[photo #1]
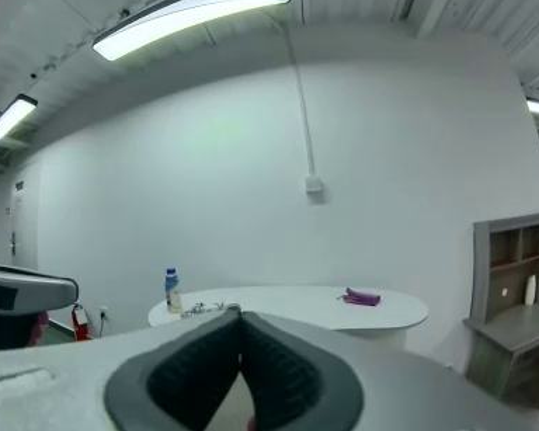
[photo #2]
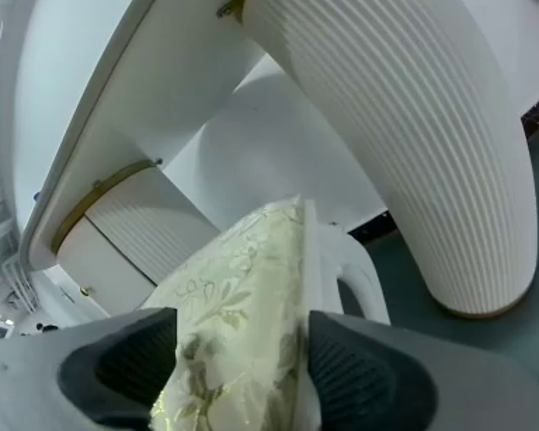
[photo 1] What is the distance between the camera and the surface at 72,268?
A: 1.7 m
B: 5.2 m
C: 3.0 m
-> A: 1.7 m
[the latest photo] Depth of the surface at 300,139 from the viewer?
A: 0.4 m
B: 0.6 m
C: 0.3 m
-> B: 0.6 m
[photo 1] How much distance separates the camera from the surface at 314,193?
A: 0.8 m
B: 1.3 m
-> B: 1.3 m
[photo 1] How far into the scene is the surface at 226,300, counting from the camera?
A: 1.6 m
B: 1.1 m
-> B: 1.1 m
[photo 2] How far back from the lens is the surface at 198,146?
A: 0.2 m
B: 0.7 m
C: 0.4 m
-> B: 0.7 m
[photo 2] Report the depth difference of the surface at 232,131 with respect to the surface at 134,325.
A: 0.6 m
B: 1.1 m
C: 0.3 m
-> A: 0.6 m
